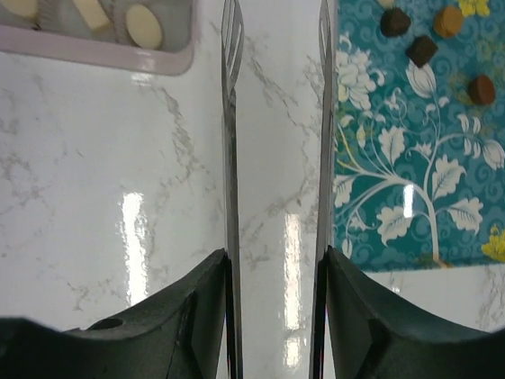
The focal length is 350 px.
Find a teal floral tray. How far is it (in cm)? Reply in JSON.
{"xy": [430, 166], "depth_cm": 42.2}
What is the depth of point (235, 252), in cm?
37.0
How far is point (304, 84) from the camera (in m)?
0.378
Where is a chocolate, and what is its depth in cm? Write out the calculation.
Position in the image: (422, 50)
Edges: (412, 59), (431, 40)
Apparent span = sqrt((431 - 412)^2 + (59 - 40)^2) = 27 px
Physical span ≈ 2.9 cm
Distance from the camera = focal length * physical span / apparent span = 350 * 2.9 / 27 = 37.6 cm
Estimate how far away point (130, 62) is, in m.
0.320
